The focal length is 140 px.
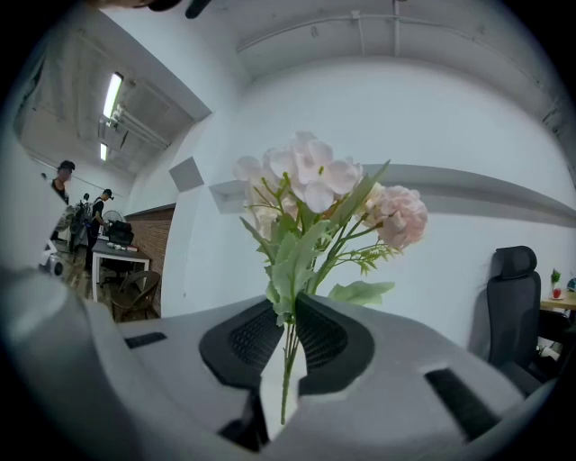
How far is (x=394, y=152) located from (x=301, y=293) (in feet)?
2.145

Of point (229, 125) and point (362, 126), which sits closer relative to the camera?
point (362, 126)

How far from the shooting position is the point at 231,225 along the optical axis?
0.876m

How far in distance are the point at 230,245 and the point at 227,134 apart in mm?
892

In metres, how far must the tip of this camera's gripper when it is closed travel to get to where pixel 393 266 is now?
0.599

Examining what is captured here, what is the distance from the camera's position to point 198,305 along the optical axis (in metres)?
0.740

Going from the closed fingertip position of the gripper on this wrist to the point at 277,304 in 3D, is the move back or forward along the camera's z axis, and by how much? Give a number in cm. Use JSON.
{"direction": "back", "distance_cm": 2.0}

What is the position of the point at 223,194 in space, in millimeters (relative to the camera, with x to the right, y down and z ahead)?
(-498, -253, 966)

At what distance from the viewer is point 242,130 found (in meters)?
0.858

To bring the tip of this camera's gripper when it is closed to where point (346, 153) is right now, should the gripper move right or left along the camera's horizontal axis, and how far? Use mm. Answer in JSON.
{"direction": "right", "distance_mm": 255}

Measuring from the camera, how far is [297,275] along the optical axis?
3.44 inches

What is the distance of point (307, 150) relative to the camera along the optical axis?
0.303 feet

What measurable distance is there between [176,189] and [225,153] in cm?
82.7

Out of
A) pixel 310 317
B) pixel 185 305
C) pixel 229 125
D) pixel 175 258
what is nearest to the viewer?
pixel 310 317

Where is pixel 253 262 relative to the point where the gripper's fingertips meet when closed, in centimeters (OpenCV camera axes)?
(-19.4, 14.3, 63.8)

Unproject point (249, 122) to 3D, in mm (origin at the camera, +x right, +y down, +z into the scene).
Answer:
(-293, -790, 851)

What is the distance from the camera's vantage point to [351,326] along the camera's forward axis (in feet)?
0.172

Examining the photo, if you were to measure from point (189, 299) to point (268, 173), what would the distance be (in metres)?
0.991

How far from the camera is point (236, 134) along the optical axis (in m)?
0.871

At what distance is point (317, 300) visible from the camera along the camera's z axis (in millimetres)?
80

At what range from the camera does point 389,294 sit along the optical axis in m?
0.461

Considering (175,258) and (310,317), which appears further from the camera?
(175,258)

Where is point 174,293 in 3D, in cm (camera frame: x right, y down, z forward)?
(-77.4, 44.6, 70.3)

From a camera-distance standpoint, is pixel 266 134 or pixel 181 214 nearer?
pixel 266 134

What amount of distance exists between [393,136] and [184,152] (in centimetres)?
131.7

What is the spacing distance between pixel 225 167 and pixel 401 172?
3.247 feet

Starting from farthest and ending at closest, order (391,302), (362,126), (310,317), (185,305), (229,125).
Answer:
(229,125)
(185,305)
(362,126)
(391,302)
(310,317)
